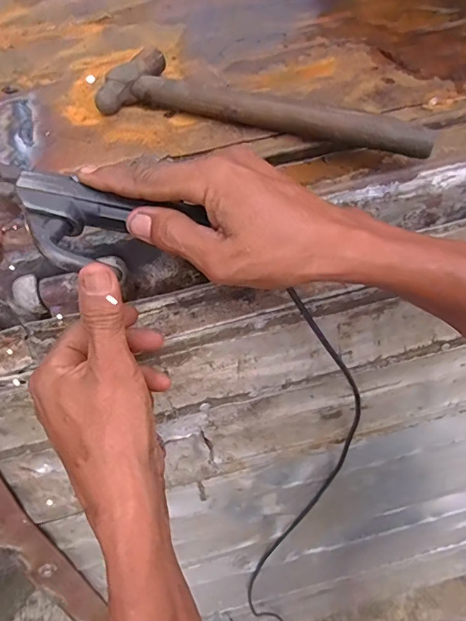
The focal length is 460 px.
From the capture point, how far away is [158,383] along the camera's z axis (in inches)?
12.32

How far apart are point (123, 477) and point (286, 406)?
213 mm

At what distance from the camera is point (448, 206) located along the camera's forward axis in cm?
40.4

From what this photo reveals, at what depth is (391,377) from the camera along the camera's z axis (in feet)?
1.418

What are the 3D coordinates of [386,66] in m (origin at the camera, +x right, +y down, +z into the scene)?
(0.142, -0.226, 0.428)

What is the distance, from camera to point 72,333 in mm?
296

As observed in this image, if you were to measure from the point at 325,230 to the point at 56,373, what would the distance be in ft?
0.590

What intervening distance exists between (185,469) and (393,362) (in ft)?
0.725

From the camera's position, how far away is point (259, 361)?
1.238ft

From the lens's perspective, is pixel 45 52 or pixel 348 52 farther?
pixel 45 52

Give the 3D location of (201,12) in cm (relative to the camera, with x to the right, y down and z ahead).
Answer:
(-3.7, -34.1, 51.8)

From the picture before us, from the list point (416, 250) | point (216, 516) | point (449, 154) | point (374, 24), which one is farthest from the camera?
point (216, 516)

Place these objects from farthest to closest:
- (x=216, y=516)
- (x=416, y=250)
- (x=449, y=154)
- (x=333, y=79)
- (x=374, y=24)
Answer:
(x=216, y=516), (x=374, y=24), (x=333, y=79), (x=449, y=154), (x=416, y=250)

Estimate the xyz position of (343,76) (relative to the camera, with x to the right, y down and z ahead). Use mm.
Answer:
(102, -217, 427)

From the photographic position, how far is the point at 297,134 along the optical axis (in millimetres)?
373

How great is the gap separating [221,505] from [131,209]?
1.217 feet

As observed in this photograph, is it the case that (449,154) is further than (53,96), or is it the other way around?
(53,96)

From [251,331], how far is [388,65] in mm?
287

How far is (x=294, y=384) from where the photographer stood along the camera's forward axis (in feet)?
1.319

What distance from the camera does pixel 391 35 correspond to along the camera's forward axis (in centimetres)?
46.8

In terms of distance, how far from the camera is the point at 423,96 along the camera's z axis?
397 millimetres

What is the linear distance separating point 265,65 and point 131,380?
13.68 inches
